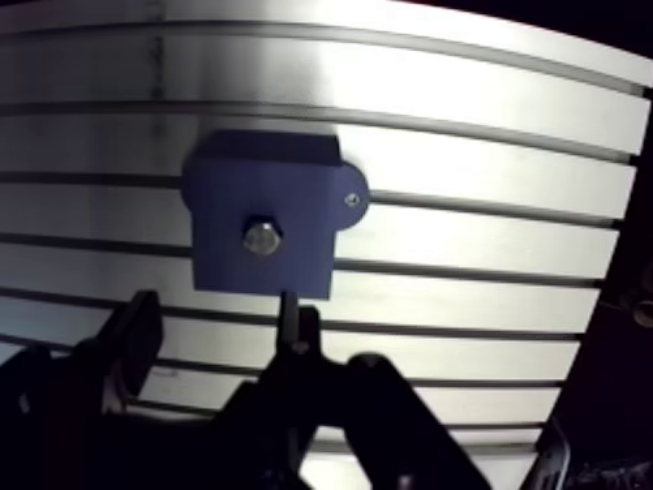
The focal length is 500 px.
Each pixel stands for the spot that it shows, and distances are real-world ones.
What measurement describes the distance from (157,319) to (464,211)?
0.22 metres

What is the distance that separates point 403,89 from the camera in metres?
0.29

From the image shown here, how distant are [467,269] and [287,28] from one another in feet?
0.67

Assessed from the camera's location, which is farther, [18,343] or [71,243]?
[18,343]

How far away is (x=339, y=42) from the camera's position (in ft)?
0.91

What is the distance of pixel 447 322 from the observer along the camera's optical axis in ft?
1.18

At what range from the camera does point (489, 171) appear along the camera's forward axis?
0.31 meters

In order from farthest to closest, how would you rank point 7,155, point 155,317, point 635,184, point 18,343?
point 635,184 → point 18,343 → point 7,155 → point 155,317

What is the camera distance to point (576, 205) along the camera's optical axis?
1.044 feet

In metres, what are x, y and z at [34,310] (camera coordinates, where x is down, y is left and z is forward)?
(0.053, 0.238, 0.356)

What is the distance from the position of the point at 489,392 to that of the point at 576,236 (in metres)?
0.15

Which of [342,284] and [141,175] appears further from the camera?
[342,284]

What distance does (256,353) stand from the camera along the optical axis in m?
0.37

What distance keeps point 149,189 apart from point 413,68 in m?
0.19

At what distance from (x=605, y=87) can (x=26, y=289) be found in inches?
18.04

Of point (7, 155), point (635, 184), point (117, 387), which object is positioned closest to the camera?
point (117, 387)

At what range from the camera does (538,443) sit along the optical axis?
16.60 inches

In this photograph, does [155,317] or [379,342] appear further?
[379,342]

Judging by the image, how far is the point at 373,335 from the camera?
0.36 meters

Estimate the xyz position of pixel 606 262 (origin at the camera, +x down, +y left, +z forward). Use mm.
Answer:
(12, -214, 337)

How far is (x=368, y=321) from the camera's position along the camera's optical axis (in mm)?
357

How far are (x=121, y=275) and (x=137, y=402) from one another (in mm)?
127

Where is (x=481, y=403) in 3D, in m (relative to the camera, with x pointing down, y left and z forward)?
(0.133, -0.132, 0.394)
